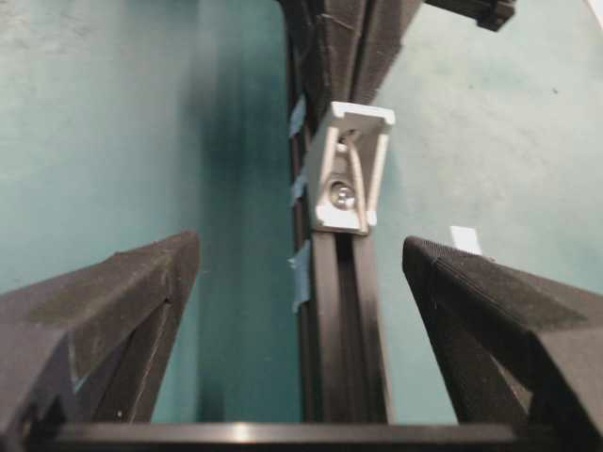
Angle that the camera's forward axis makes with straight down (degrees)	37
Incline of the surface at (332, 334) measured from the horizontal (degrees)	2
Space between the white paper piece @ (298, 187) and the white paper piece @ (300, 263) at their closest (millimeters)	20
